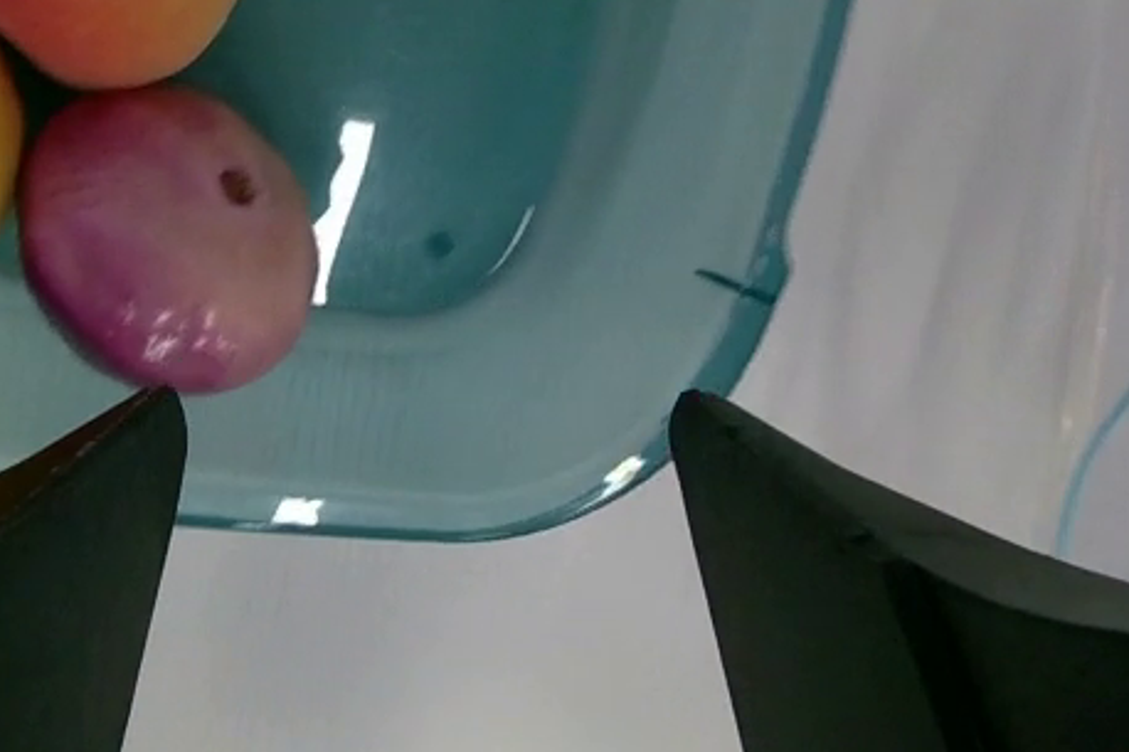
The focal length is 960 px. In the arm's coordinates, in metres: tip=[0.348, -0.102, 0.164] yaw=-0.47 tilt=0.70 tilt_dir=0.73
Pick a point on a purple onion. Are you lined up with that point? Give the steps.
Purple onion: at (166, 228)
Spot straight below the gripper: (321, 284)
Offset right in the image ≈ -0.038 m
Offset up in the image ≈ 0.017 m
Image right, in the arm's axes = (cos(yaw), sin(yaw)) = (cos(-0.47), sin(-0.47)) = (0.892, -0.453)
Image up, in the arm's axes = (-sin(yaw), cos(yaw)) = (0.453, 0.892)
Move = offset right × image right + offset up × image up = -0.038 × (0.892, -0.453) + 0.017 × (0.453, 0.892) = (-0.026, 0.032) m
Goal = tip + move = (0.348, -0.102) + (-0.026, 0.032) = (0.322, -0.070) m
Length of the move = √((-0.026)² + 0.032²) = 0.041 m
Lined up (within 0.02 m)? 0.041 ≥ 0.02, so no
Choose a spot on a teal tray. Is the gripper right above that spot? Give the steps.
Teal tray: at (546, 149)
Spot straight below the gripper: (321, 284)
Offset right in the image ≈ 0.082 m
Offset up in the image ≈ 0.029 m
Image right, in the arm's axes = (cos(yaw), sin(yaw)) = (cos(-0.47), sin(-0.47)) = (0.892, -0.453)
Image up, in the arm's axes = (-sin(yaw), cos(yaw)) = (0.453, 0.892)
Move = offset right × image right + offset up × image up = 0.082 × (0.892, -0.453) + 0.029 × (0.453, 0.892) = (0.086, -0.011) m
Goal = tip + move = (0.348, -0.102) + (0.086, -0.011) = (0.434, -0.113) m
Length of the move = √(0.086² + (-0.011)²) = 0.087 m
Lined up (within 0.02 m)? 0.087 ≥ 0.02, so no
